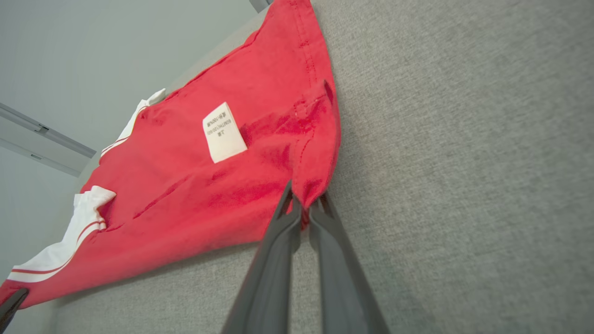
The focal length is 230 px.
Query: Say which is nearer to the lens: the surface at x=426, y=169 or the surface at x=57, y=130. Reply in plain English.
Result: Weighing the surface at x=426, y=169 against the surface at x=57, y=130 for camera distance, the nearer is the surface at x=426, y=169.
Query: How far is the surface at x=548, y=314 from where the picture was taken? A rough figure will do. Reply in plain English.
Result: The z-distance from the camera to the surface at x=548, y=314 is 7 centimeters.
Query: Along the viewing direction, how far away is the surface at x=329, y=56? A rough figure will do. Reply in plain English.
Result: The estimated depth of the surface at x=329, y=56 from the camera is 16 centimeters.
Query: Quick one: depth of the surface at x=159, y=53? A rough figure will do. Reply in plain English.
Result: From the lens, the surface at x=159, y=53 is about 68 centimeters away.
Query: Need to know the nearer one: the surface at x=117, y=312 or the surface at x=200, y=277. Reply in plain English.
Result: In this photo, of the surface at x=117, y=312 and the surface at x=200, y=277, the one closer to the camera is the surface at x=200, y=277.
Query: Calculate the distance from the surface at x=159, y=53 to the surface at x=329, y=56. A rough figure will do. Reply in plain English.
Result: The estimated distance from the surface at x=329, y=56 to the surface at x=159, y=53 is 72 centimeters.
